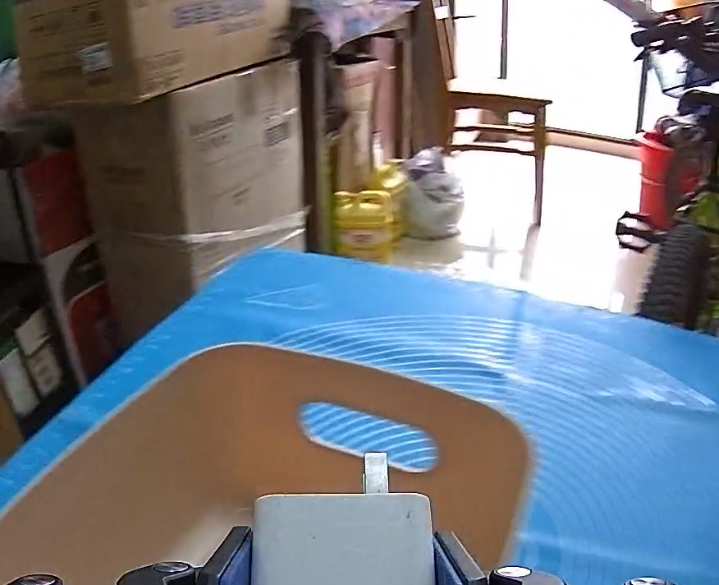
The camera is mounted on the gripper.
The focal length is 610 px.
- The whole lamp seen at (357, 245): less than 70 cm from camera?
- I can't see the whole lamp here.
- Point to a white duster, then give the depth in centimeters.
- This image doesn't seem to have a white duster in it.
